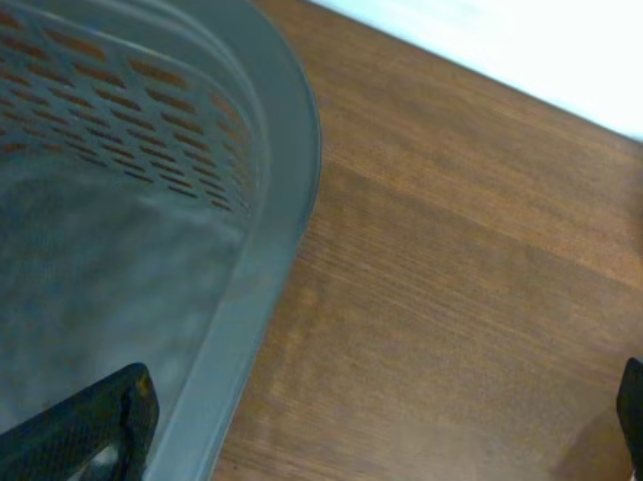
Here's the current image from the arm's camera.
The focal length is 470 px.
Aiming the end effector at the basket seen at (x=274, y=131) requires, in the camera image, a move up.
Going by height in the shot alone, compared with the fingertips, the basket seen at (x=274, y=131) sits higher.
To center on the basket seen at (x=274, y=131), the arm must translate left.
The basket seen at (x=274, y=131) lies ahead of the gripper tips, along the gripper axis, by 0.09 m.
